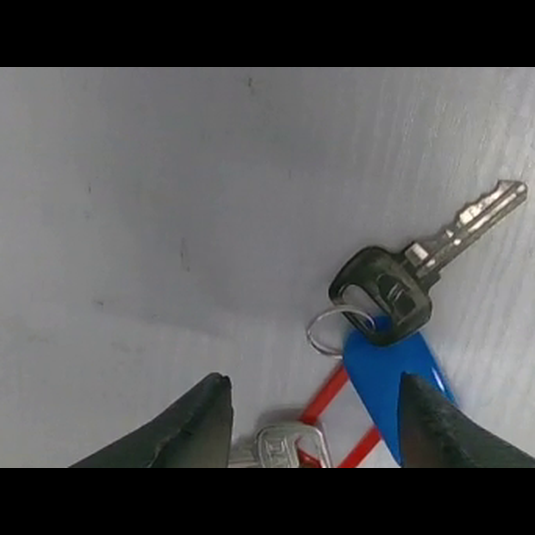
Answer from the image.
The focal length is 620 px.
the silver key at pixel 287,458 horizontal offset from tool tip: left by 0.9 cm
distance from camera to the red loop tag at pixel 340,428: 17.5 cm
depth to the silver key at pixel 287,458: 18.0 cm
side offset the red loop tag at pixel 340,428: right by 0.7 cm
